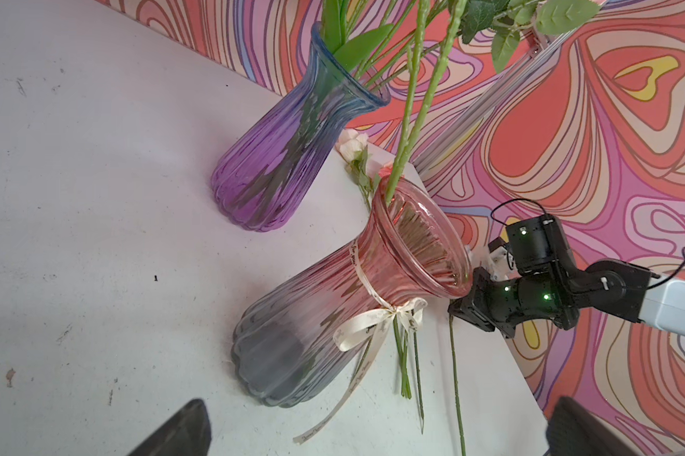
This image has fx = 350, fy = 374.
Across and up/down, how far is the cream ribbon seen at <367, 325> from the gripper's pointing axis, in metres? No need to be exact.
left by 0.01, down by 0.09
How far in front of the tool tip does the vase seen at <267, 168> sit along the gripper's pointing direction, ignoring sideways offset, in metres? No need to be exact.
0.31
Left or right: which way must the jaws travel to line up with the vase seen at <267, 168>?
left
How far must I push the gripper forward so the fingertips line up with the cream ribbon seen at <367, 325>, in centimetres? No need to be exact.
13
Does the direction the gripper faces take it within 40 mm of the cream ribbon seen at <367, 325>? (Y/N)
N
